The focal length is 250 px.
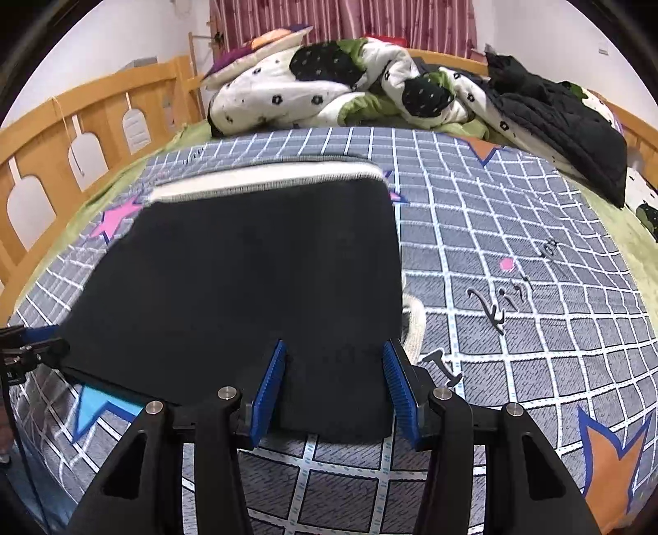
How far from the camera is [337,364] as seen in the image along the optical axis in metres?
0.125

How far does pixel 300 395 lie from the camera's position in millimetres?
116

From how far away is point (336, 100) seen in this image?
0.474 m

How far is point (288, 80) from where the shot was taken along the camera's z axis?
44.7 centimetres

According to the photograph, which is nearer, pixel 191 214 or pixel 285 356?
pixel 285 356

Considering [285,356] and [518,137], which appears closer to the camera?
[285,356]

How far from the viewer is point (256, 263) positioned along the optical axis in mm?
164

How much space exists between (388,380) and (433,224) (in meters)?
0.194

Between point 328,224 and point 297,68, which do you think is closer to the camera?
point 328,224

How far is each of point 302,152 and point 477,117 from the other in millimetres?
501

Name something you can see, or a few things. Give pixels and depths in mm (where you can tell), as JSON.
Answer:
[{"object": "pants", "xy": [255, 280], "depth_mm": 156}, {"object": "crumpled black-and-white floral duvet", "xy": [329, 87], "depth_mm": 456}, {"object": "white cord", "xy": [415, 321]}, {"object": "black jacket", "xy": [564, 119]}, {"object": "wooden bed rail", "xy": [62, 136]}]

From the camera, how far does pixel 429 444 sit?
0.203 feet

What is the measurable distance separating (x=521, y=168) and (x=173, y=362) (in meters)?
0.560

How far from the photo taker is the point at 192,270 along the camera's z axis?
168mm

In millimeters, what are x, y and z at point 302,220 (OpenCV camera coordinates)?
(-23, -44, 181)

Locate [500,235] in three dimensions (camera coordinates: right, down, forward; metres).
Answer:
(0.187, -0.050, 0.238)

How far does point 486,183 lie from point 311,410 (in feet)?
1.256

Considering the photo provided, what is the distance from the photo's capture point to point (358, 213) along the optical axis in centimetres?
17.7
